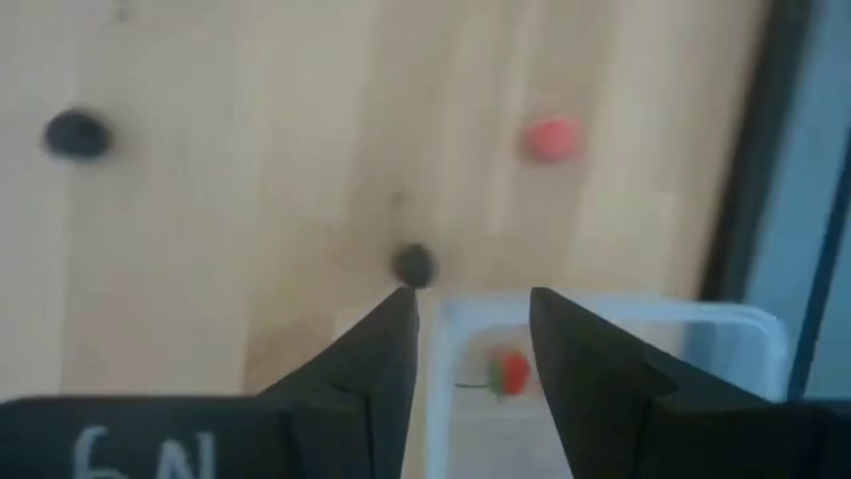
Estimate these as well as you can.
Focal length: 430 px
To be level with the tupperware @ (500, 437), the gripper must still advance 12.2 centimeters.
Centering the claw on the tupperware @ (500, 437) means moving it 3.9 centimeters to the right and 16.4 centimeters down.
The horizontal offset in the image from the tool tip to the dark berry @ (415, 266) is 1.6 centimeters to the left.
The distance from the camera to the dark berry @ (415, 266) is 24.3 centimeters.
